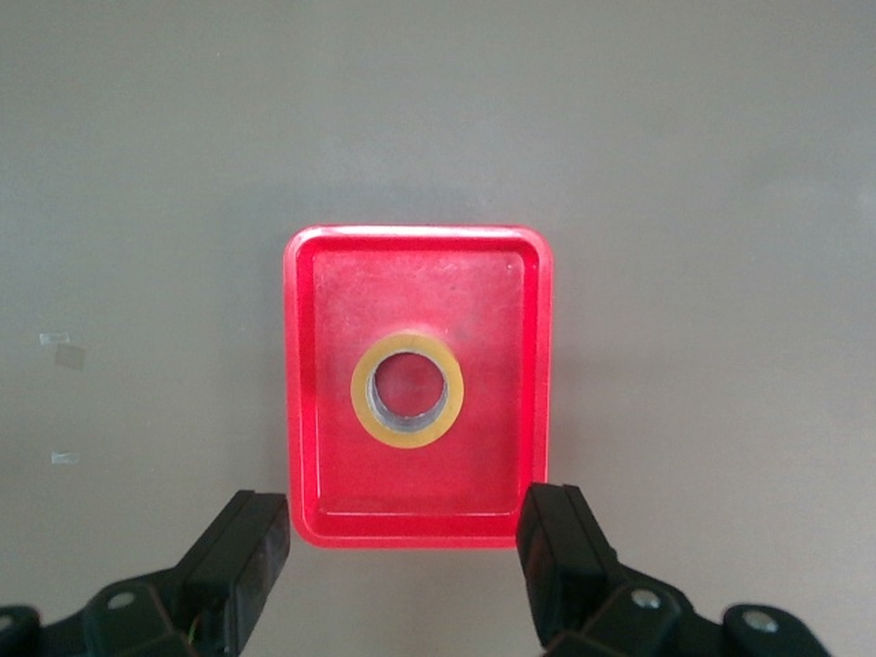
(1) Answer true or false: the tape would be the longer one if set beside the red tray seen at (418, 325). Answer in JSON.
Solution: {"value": "false"}
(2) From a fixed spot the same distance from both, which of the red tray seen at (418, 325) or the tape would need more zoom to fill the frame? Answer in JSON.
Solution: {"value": "the tape"}
